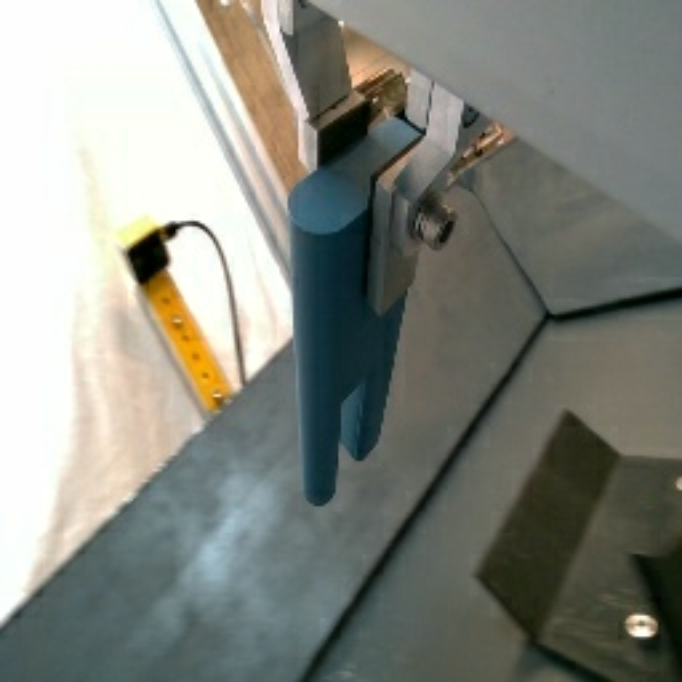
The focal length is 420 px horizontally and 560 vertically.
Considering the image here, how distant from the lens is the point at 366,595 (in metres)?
0.348

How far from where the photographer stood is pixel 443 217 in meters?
0.105

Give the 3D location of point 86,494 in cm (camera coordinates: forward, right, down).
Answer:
(43.8, -26.1, 12.0)

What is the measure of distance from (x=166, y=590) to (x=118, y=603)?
0.130 ft

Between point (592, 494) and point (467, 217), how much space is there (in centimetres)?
38.3

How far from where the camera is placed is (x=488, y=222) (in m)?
0.582

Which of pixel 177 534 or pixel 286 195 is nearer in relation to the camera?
pixel 177 534

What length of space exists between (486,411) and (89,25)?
58.0 cm

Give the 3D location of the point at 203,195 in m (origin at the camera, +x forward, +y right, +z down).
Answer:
(0.547, -0.170, -0.146)

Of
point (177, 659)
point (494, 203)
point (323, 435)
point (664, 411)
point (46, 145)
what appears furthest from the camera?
point (494, 203)

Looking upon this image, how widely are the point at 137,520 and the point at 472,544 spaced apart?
29.6cm

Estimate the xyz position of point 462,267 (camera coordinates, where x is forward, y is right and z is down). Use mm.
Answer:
(537, 166, -73)

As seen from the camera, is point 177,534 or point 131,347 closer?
point 177,534

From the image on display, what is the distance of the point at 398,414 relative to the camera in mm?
427

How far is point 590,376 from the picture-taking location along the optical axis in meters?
0.369

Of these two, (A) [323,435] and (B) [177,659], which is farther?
(B) [177,659]

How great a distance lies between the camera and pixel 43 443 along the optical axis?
42.9 centimetres

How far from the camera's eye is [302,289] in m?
0.129

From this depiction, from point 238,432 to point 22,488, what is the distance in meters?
0.222

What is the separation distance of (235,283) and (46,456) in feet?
0.846

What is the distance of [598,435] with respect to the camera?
0.286 metres

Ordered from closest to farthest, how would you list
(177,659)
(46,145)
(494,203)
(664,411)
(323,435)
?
(323,435), (664,411), (177,659), (46,145), (494,203)

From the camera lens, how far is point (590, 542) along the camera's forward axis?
24.9cm
